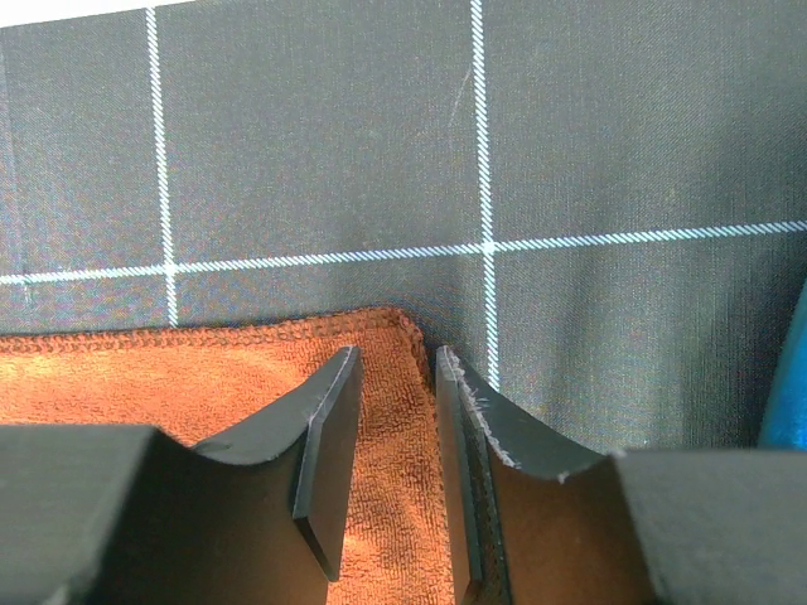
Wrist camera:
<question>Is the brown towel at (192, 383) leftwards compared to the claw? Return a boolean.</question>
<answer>true</answer>
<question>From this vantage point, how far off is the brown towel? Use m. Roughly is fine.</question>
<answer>0.16 meters</answer>
